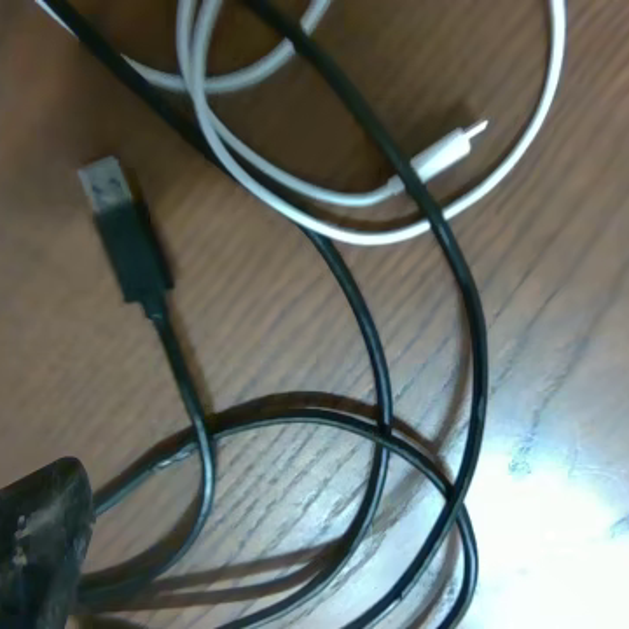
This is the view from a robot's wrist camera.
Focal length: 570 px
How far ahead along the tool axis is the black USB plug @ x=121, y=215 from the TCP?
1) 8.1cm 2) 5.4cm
1)

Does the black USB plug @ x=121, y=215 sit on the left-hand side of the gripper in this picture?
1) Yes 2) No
1)

